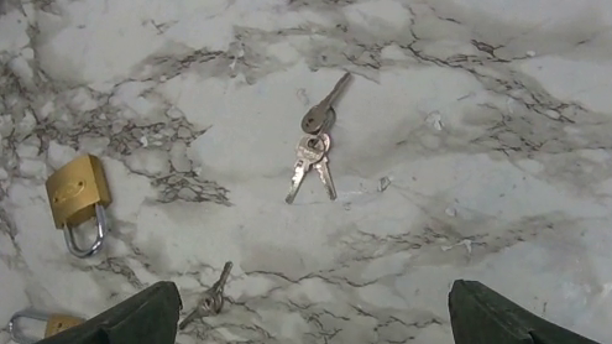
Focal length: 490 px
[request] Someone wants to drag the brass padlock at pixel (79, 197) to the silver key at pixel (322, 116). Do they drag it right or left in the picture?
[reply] right
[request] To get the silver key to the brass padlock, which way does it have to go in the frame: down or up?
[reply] down
